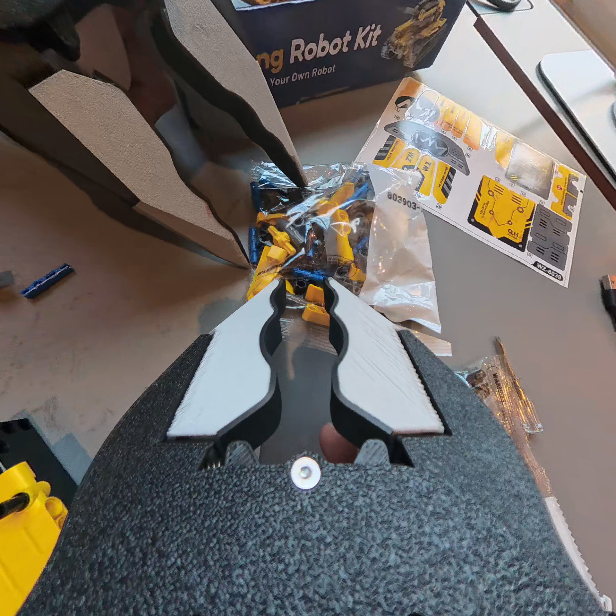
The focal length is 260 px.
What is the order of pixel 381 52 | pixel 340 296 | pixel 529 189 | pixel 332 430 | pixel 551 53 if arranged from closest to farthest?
pixel 340 296
pixel 332 430
pixel 381 52
pixel 529 189
pixel 551 53

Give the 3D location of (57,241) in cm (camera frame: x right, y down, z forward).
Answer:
(-14.2, -3.8, 14.6)

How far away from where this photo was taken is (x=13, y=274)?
5.41 inches

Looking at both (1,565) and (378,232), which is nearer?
(1,565)

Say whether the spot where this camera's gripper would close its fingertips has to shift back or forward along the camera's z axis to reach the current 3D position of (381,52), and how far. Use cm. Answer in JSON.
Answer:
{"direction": "forward", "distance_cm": 4.6}

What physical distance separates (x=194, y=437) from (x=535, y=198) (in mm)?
301

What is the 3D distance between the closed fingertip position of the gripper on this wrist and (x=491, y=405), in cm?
13.9

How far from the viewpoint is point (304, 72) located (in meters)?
0.184

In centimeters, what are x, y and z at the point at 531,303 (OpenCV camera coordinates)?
(16.5, -0.3, 19.1)

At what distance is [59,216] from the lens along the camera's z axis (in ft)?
0.492

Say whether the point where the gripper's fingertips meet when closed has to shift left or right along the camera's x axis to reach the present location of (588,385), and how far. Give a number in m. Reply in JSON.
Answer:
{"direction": "right", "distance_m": 0.195}

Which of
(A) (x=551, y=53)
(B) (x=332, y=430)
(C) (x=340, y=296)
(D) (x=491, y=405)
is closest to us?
(C) (x=340, y=296)

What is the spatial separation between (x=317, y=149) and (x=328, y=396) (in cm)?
17.8

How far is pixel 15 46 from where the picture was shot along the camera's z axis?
0.257ft

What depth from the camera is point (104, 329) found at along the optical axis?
0.138m

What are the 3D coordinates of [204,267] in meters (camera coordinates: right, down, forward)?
(-0.063, -0.025, 0.157)

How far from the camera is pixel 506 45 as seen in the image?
0.278 metres

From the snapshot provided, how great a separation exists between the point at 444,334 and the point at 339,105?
19.9cm

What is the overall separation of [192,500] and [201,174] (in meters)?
0.185

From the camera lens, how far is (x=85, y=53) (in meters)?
0.097

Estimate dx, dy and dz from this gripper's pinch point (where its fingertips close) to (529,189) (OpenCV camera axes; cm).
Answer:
(19.3, -8.9, 7.1)

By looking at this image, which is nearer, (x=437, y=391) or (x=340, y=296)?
(x=437, y=391)

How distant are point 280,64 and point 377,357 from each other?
20.1 centimetres

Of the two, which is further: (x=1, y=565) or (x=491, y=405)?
(x=491, y=405)

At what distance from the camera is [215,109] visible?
145 mm

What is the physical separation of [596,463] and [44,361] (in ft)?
1.069

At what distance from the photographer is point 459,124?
0.758ft
